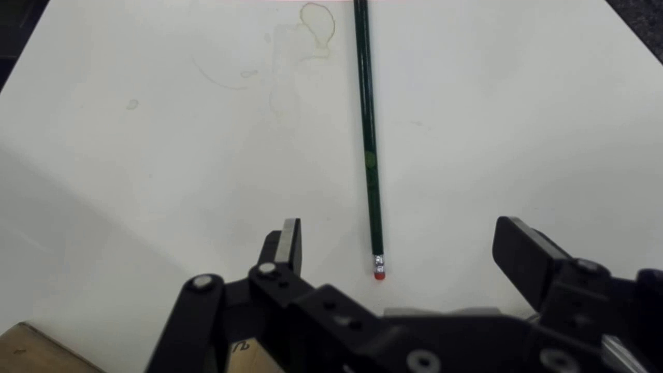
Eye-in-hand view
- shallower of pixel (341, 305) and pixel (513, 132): Pixel (341, 305)
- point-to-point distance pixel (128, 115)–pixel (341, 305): 183mm
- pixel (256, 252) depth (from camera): 230mm
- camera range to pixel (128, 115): 207mm
